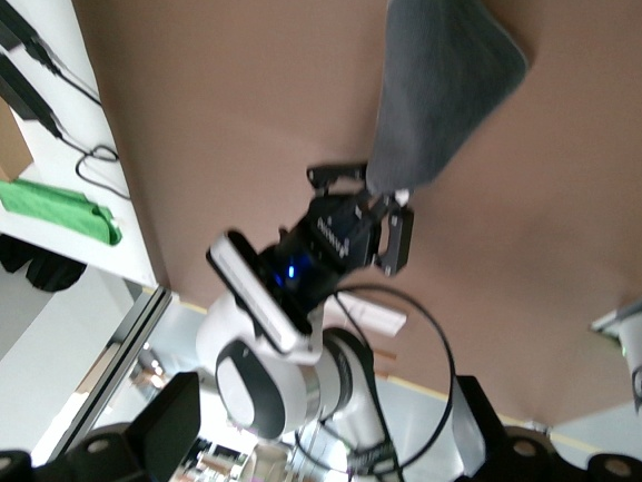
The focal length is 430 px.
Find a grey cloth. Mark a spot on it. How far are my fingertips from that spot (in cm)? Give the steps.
Where the fingertips would meet: pixel (330, 383), depth ≈ 16.4 cm
Grey cloth: pixel (453, 64), depth ≈ 44.7 cm
Forward = object depth − fingertip depth = 44.7 − 16.4 = 28.3 cm
Right of the fingertips ≈ 10.9 cm
Down from the fingertips ≈ -22.9 cm
Straight-line distance = √(forward² + right² + down²) = √(28.3² + 10.9² + (-22.9)²) = 38.0 cm
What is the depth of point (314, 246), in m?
0.424
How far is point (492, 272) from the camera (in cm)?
73.8
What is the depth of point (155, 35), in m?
0.562
